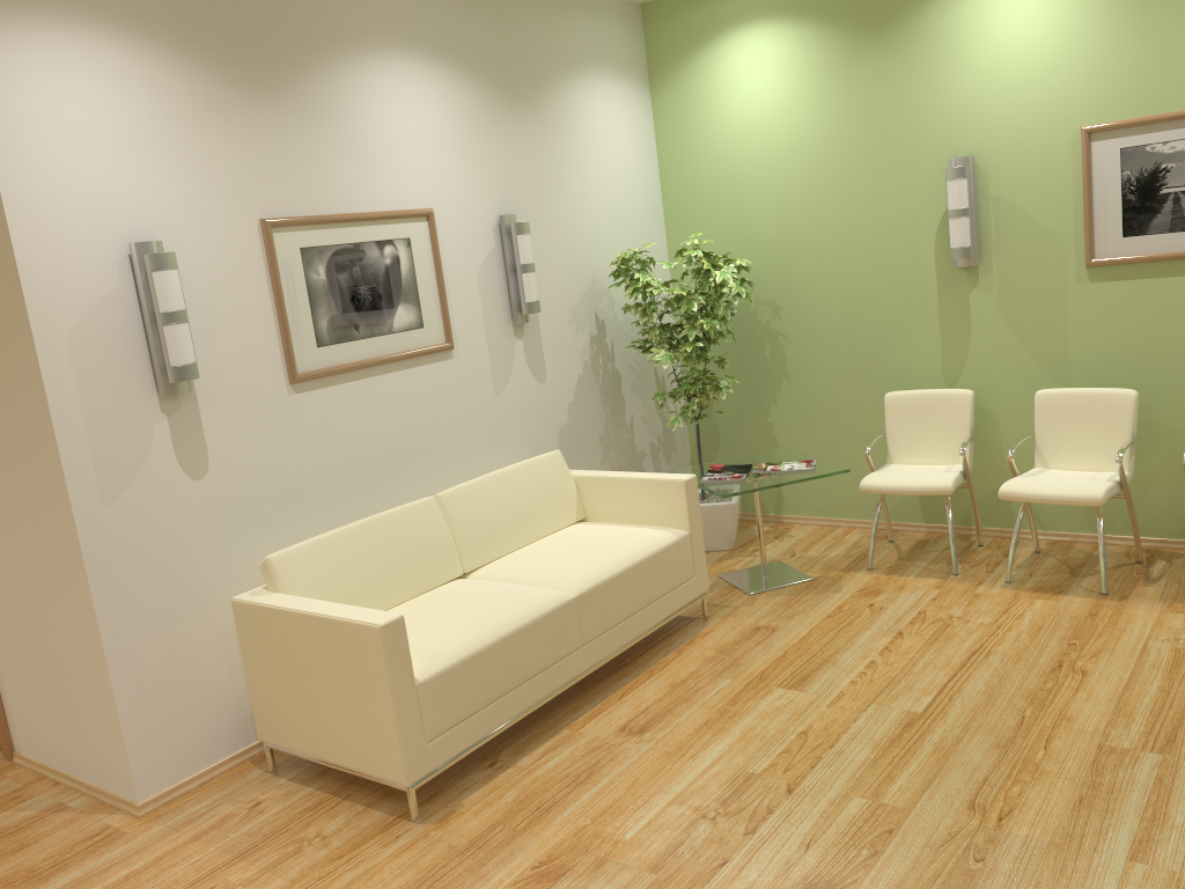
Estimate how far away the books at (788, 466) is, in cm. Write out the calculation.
Opposite edges: (753, 469), (816, 465)
Real size ≈ 33.7 cm
Apparent size = √((816 - 753)² + (469 - 465)²) = 63 px
Focal length ≈ 1030 px
Distance from the camera = focal length × real size / apparent size = 1030 × 33.7 / 63 = 551.0 cm
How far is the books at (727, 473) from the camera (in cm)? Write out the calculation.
Opposite edges: (706, 471), (750, 471)
Real size ≈ 23.5 cm
Apparent size = 750 - 706 = 44 px
Distance from the camera = focal length × real size / apparent size = 1030 × 23.5 / 44 = 550.1 cm
